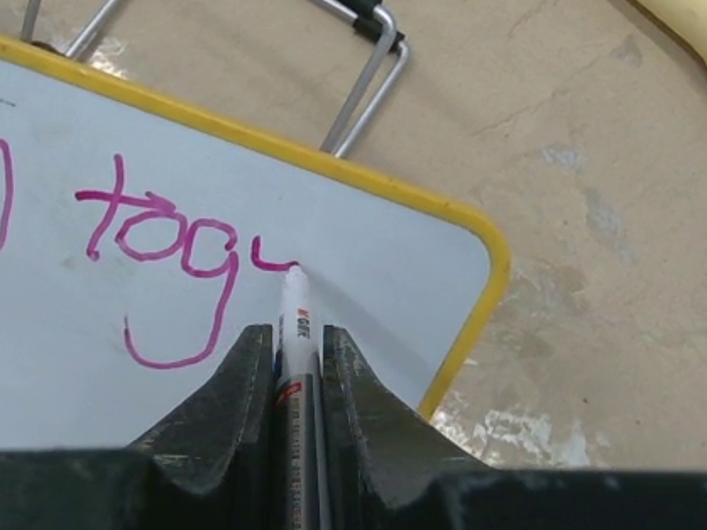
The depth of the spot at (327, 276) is 199 mm.
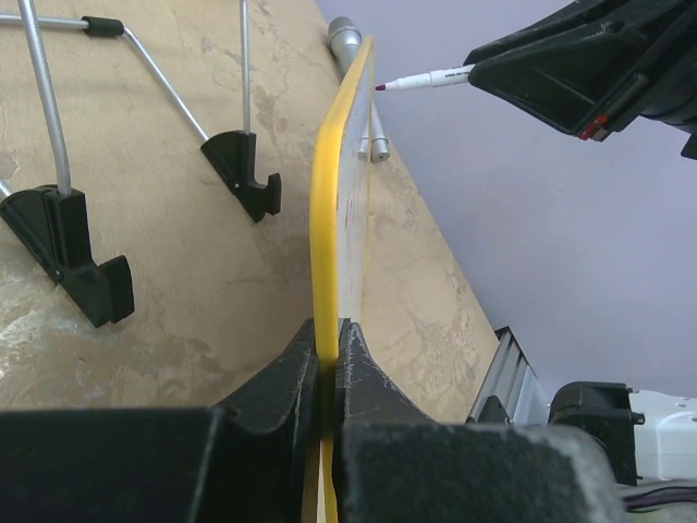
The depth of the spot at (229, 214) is 315 mm.
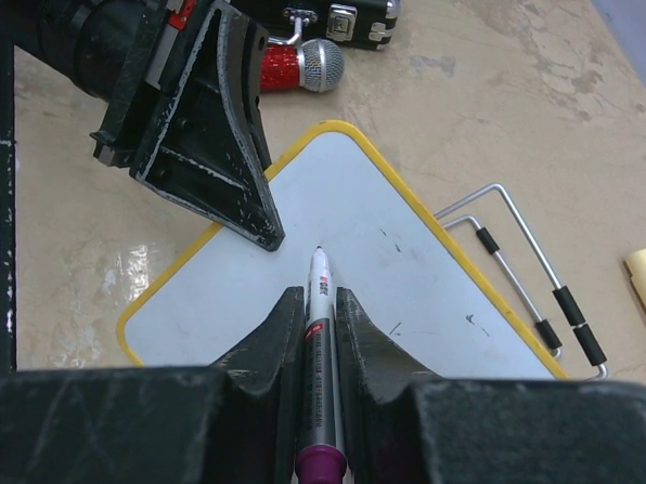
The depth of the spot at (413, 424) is 39 mm.
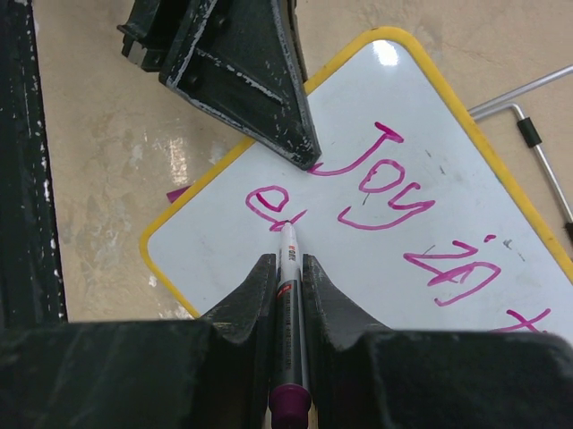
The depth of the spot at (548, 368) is 31 mm.
